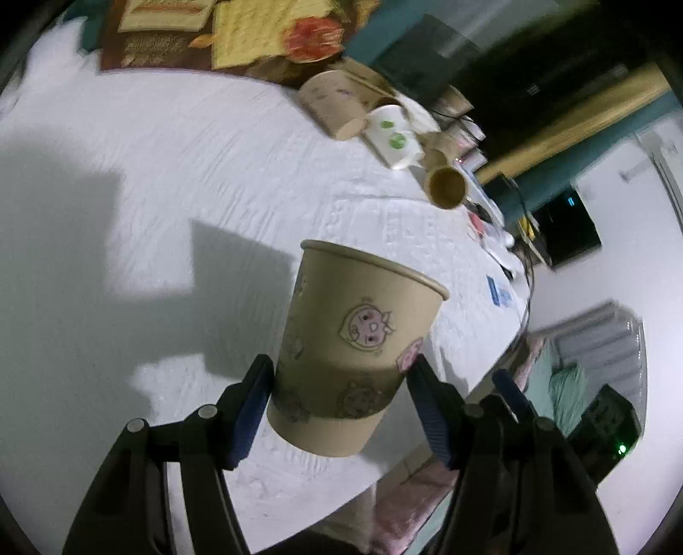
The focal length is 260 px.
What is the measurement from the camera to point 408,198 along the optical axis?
1.144 ft

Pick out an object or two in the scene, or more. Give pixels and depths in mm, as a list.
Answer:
- white tablecloth [171, 170]: 165 mm

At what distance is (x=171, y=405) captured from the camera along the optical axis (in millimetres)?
119

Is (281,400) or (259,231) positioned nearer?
(281,400)

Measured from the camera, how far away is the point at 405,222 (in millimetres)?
317

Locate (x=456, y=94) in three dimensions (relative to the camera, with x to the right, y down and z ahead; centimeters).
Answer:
(28.1, -46.6, 44.5)

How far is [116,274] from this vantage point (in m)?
0.12

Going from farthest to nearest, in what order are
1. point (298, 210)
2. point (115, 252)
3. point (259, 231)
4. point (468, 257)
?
point (468, 257) → point (298, 210) → point (259, 231) → point (115, 252)

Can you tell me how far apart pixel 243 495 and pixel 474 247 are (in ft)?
1.58

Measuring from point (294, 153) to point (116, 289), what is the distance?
0.708ft

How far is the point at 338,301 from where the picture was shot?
0.292ft

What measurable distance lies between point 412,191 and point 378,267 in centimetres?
32.7

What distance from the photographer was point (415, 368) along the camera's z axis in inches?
4.08

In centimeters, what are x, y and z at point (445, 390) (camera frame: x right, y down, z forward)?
(4.0, 3.7, 8.8)

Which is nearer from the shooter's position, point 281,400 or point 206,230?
point 281,400

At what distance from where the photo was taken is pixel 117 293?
119 mm

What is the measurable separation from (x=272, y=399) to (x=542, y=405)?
1823 millimetres

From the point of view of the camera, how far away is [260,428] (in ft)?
0.47
